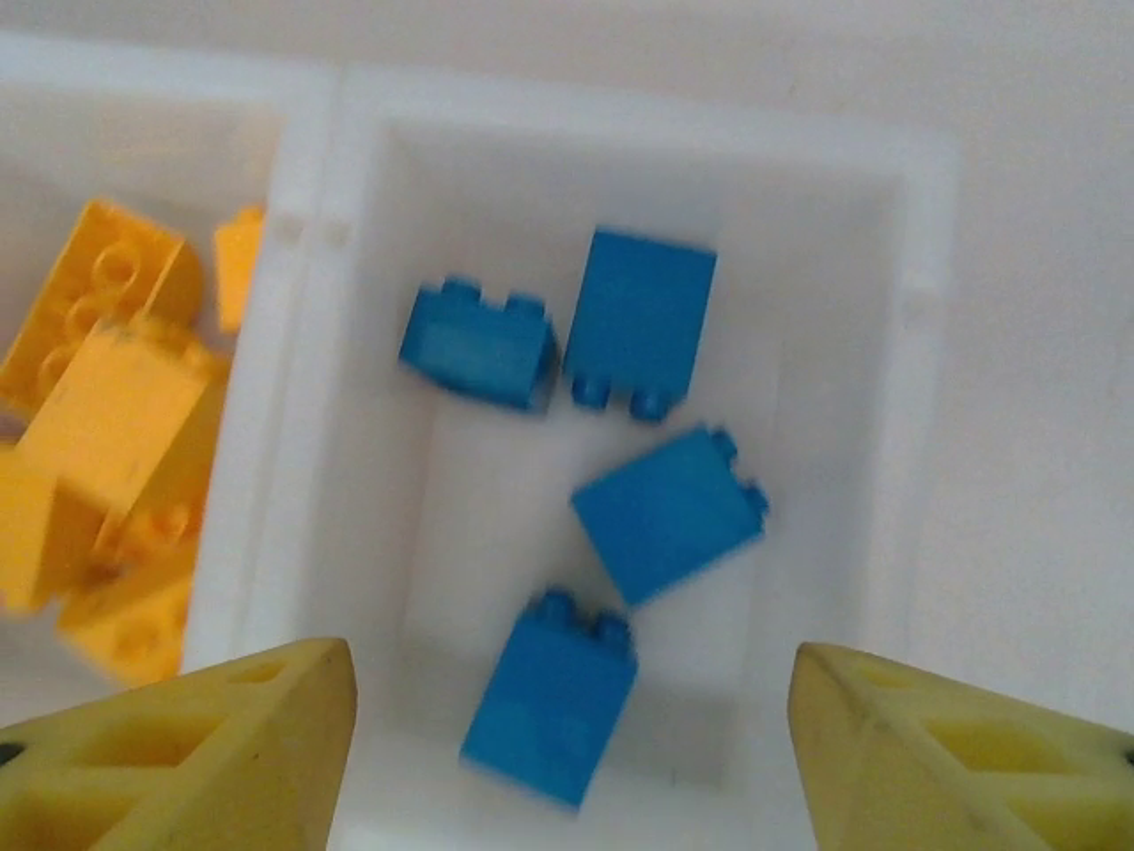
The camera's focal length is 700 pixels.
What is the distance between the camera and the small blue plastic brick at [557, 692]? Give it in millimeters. Roughly 166 millimeters from the viewpoint.
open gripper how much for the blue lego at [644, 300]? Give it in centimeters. Just about 3.0 centimeters.
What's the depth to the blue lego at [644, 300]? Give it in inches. Somewhere near 6.8 inches.
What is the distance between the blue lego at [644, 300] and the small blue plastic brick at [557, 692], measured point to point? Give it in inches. 3.8 inches or so.
